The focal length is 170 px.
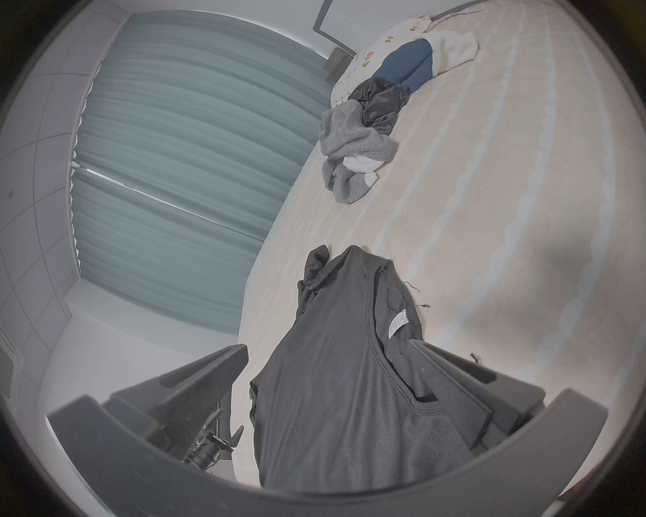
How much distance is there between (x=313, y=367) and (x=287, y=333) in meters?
0.137

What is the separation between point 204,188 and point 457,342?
5.717ft

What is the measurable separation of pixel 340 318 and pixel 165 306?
8.611 feet

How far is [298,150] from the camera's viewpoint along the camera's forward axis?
4.224 feet

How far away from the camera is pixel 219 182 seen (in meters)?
1.265

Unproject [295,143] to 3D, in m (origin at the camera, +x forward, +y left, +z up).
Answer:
(1.255, 0.222, 0.942)

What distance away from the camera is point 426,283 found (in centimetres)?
16.6

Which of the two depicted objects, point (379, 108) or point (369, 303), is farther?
point (379, 108)

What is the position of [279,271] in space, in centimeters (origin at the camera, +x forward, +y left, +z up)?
(63.6, 16.0, -4.5)

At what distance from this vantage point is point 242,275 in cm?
181.3

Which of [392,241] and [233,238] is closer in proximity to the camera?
[392,241]

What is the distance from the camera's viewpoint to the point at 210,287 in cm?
179.4

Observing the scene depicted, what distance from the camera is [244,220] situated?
1499 millimetres

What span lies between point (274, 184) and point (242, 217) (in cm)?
41.7

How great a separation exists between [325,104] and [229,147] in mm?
850

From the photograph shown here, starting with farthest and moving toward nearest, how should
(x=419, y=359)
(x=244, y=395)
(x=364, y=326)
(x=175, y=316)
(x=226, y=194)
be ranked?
(x=175, y=316)
(x=226, y=194)
(x=244, y=395)
(x=364, y=326)
(x=419, y=359)

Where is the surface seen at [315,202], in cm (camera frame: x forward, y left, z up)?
(55.7, 2.4, 18.8)

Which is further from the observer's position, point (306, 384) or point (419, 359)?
point (306, 384)

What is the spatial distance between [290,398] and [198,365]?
0.328m

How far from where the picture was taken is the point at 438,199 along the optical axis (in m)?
0.180

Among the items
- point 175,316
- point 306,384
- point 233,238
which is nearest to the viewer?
point 306,384

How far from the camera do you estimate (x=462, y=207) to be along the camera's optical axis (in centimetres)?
15.0

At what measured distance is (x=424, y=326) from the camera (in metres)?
0.152
